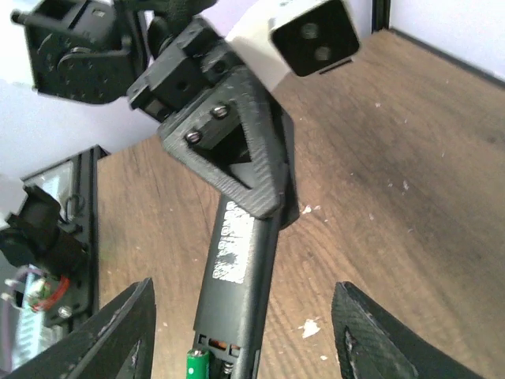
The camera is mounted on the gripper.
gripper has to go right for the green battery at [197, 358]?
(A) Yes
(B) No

B

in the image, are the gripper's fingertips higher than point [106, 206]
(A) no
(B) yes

A

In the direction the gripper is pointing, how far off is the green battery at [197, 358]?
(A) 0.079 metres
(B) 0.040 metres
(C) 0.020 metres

C

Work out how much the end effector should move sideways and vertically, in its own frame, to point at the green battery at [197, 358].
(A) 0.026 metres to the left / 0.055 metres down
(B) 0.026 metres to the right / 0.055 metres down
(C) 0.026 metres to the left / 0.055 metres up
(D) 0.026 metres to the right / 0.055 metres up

A

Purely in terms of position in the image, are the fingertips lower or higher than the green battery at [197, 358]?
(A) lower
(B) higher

B

